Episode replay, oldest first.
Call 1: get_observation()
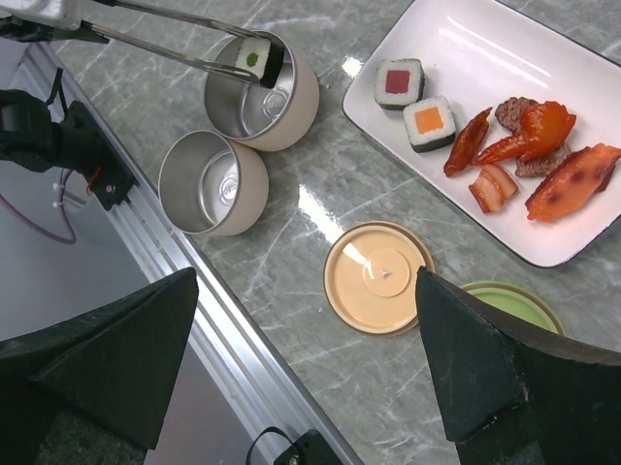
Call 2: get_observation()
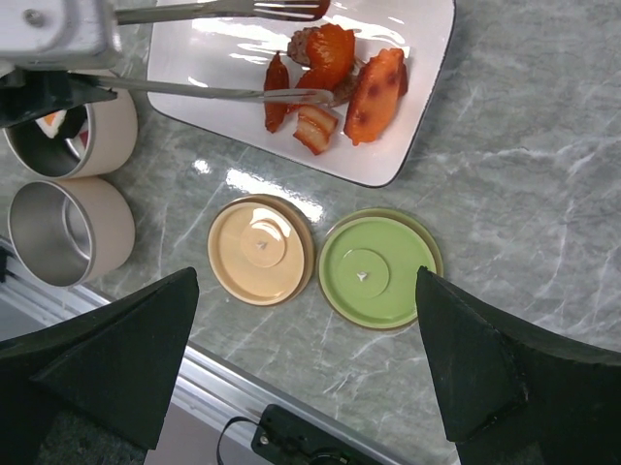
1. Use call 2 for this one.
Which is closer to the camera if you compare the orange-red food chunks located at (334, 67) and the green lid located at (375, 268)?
orange-red food chunks
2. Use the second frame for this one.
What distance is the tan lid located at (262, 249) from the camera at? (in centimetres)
37.4
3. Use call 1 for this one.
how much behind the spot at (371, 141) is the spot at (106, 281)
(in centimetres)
16.8
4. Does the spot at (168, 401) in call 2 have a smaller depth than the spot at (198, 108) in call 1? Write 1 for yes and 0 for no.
1
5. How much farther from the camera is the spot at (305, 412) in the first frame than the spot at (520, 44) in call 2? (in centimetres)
13.3
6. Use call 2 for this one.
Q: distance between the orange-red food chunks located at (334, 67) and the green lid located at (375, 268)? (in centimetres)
17.3
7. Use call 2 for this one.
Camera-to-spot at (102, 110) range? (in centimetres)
34.9
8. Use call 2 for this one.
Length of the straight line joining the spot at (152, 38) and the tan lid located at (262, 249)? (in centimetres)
21.6
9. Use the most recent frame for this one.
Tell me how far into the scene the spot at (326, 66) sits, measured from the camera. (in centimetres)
29.5
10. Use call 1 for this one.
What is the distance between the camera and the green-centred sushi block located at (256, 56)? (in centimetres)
37.7
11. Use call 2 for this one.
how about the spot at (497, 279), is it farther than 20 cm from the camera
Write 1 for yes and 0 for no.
1
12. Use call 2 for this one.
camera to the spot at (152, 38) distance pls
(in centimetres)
33.9
